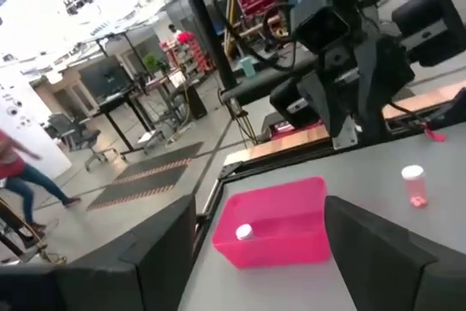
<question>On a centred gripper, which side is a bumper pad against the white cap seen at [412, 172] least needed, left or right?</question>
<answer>left</answer>
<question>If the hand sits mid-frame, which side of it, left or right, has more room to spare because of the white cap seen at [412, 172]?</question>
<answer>left</answer>
